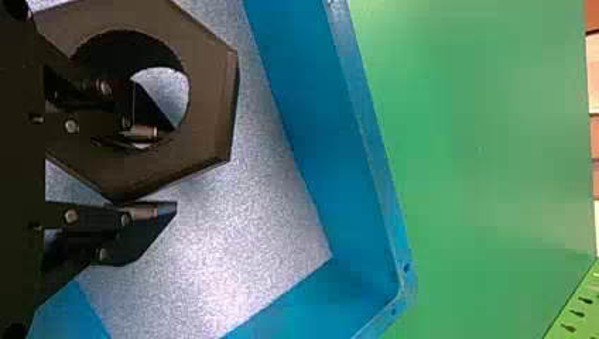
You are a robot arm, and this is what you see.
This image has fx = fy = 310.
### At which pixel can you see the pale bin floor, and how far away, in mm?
(246, 232), 262 mm

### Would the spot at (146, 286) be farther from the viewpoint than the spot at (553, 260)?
no

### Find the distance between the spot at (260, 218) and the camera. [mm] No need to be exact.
268 mm

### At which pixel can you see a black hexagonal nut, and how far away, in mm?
(211, 106), 138 mm

